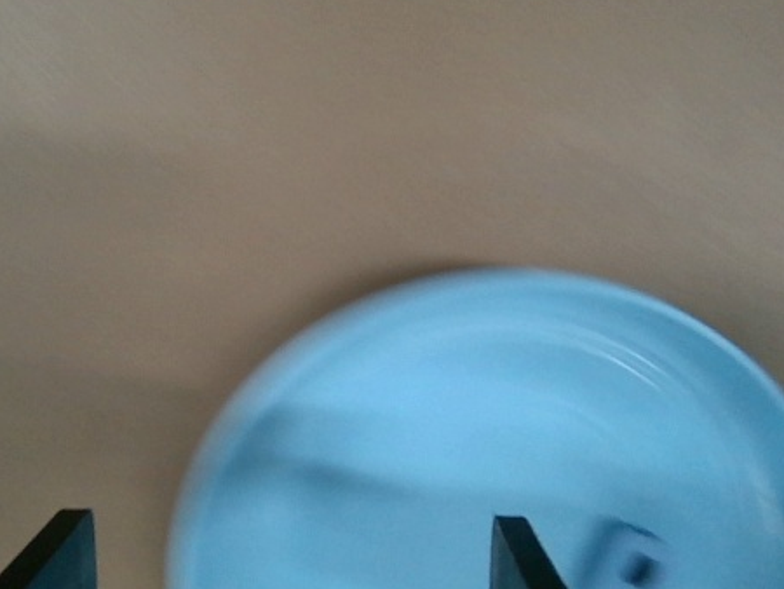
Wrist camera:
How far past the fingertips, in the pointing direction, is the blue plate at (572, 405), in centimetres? 4.3 centimetres.
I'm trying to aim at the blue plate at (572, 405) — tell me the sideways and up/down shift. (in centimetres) 8.2 centimetres to the right; 2.4 centimetres up.
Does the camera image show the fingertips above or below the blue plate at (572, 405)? Below.
